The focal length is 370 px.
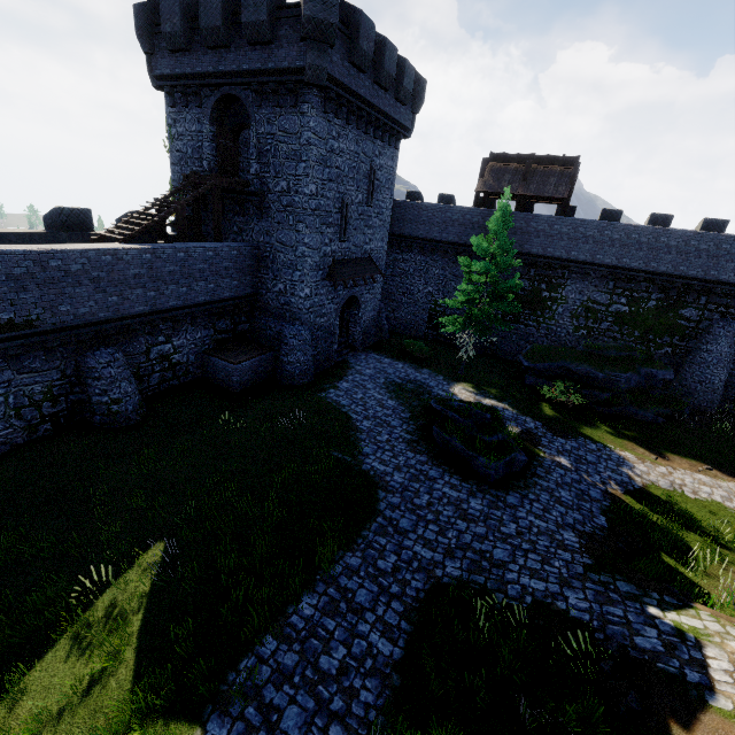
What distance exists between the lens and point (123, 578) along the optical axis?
900 centimetres

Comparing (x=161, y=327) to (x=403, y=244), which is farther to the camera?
(x=403, y=244)

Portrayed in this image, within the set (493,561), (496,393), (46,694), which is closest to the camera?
(46,694)

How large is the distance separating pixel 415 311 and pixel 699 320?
18938 millimetres

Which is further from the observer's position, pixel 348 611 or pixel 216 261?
pixel 216 261

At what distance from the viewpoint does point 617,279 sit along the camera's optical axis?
960 inches

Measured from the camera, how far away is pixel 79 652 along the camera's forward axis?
7754 mm

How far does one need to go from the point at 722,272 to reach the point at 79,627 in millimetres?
32322

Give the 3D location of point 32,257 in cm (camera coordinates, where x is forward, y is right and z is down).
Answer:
(1144, -1042, -341)

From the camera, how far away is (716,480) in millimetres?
16031

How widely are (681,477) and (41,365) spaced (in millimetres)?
25549

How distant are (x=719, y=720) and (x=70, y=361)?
19.3 m

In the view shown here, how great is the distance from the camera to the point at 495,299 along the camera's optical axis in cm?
2133

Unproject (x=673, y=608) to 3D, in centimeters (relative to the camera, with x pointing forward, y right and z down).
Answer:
(807, 672, 528)

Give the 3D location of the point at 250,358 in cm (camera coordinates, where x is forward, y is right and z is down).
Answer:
(1888, -599, -44)

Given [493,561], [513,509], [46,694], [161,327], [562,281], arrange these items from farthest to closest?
[562,281], [161,327], [513,509], [493,561], [46,694]

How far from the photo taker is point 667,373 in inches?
846

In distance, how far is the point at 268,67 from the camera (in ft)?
52.3

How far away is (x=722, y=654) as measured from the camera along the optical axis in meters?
6.85

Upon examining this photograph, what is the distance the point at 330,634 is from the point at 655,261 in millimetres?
26873

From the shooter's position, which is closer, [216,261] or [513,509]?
[513,509]

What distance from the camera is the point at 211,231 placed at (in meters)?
20.9

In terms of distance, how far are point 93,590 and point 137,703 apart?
3.38 meters
